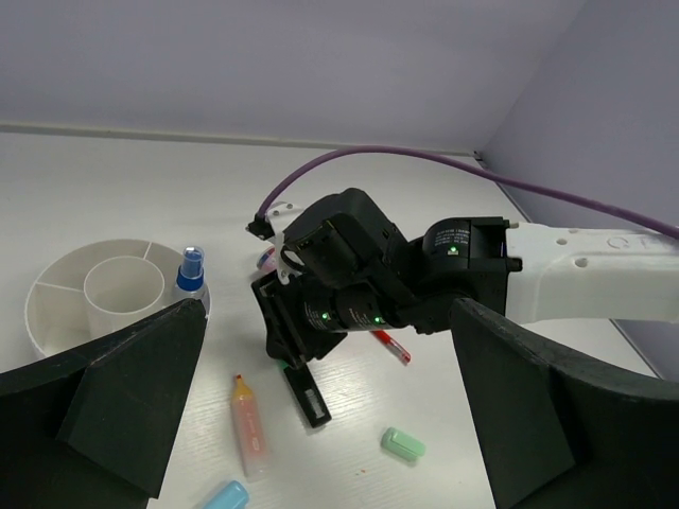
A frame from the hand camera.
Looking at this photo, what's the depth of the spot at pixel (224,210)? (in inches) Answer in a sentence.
Seen from the camera, the spot at pixel (224,210) lies at a depth of 23.9 in.
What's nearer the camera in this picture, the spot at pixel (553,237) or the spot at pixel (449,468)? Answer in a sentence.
Out of the spot at pixel (553,237) and the spot at pixel (449,468), closest to the camera is the spot at pixel (553,237).
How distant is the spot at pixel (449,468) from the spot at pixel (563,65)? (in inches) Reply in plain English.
Straight-line distance, the spot at pixel (563,65) to the spot at pixel (449,468): 32.4 in.
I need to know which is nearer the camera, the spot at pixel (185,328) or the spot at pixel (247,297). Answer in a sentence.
Between the spot at pixel (185,328) and the spot at pixel (247,297), the one closer to the camera is the spot at pixel (185,328).
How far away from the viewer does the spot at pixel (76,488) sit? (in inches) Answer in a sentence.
The camera is separated from the spot at pixel (76,488) by 3.2 in.
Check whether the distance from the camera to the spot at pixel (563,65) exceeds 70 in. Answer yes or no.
No.
